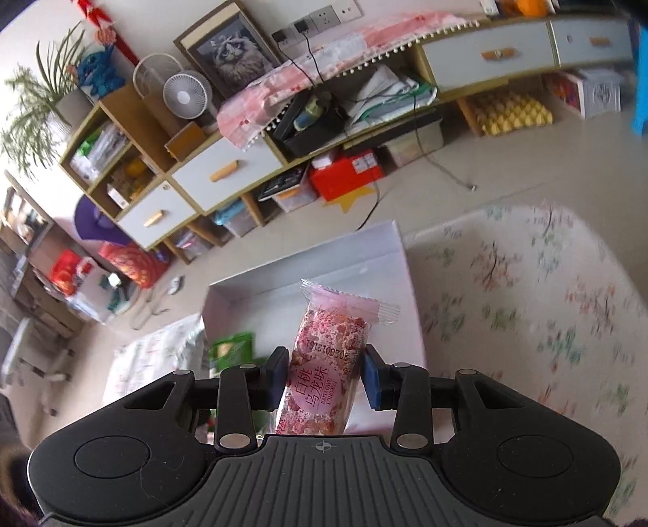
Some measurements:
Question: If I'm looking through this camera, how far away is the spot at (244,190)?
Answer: 100.8 cm.

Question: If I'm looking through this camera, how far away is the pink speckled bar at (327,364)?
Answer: 12.8 cm.

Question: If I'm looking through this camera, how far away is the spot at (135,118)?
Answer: 81.6 cm.

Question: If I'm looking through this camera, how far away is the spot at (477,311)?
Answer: 24.0 cm.

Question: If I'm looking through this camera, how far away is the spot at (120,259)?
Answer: 127.5 cm.

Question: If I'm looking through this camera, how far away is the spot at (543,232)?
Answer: 24.4 cm.

